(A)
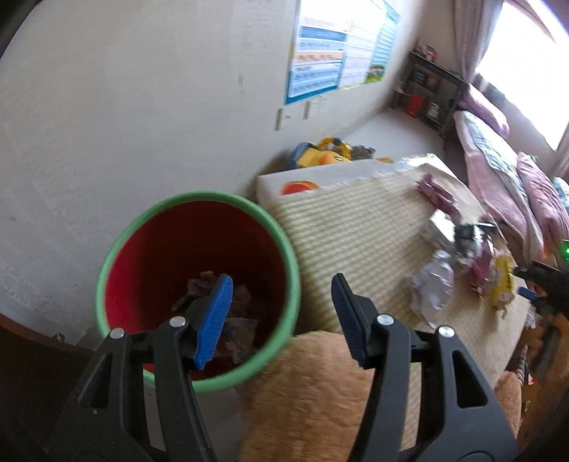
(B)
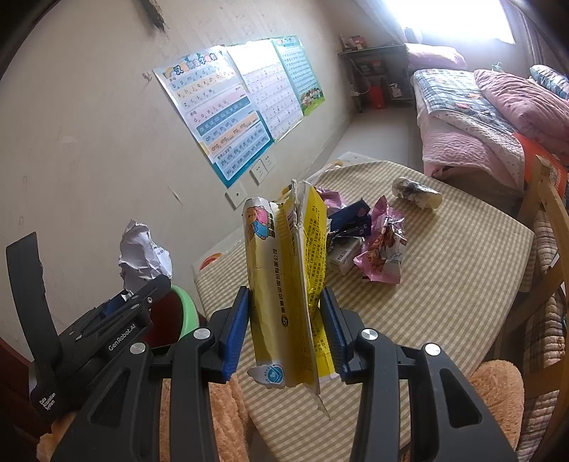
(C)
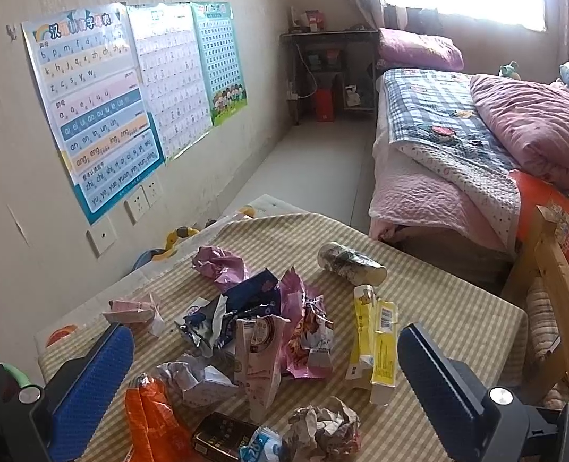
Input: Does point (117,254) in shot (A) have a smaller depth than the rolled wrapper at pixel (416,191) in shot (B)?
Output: yes
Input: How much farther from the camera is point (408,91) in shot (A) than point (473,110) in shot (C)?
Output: 80.7cm
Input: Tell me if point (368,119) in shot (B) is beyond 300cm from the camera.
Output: no
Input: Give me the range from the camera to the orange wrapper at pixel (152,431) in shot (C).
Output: 25.6cm
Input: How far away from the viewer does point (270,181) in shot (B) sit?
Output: 107.0cm
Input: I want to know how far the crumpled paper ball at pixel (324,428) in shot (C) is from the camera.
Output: 23.1cm
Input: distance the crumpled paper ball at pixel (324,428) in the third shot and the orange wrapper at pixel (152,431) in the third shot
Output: 16.7cm
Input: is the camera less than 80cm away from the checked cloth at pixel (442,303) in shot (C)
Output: yes
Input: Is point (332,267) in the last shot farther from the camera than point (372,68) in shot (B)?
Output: no
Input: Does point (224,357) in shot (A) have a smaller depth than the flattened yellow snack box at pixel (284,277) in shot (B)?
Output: no
